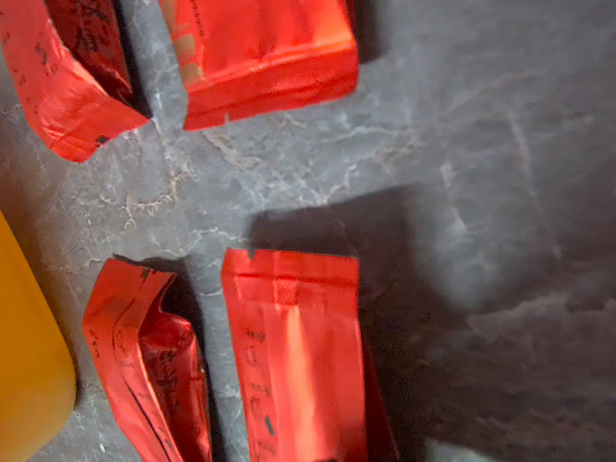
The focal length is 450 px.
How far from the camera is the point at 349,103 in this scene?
3.86 inches

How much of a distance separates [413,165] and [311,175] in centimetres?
2.8

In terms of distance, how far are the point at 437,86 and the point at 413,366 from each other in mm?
57

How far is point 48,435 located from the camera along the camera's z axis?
0.801ft

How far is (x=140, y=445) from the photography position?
182 millimetres

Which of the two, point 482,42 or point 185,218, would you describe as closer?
point 482,42

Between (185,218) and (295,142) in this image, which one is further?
(185,218)

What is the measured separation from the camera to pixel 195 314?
159 millimetres

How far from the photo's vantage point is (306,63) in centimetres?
9.3

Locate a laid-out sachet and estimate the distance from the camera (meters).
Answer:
[290, 359], 0.108 meters

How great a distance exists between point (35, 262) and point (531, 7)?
0.846ft

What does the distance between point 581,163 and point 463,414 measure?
0.055 m

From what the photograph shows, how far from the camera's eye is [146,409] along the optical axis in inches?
6.24

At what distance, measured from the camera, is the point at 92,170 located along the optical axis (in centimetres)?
18.4

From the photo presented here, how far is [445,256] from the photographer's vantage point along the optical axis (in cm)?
9.0

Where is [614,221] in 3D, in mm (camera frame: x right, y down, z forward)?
(50, -2, 69)

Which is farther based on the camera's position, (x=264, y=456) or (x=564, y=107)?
(x=264, y=456)

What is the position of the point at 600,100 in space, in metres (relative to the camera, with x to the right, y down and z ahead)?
(0.046, -0.019, 0.067)
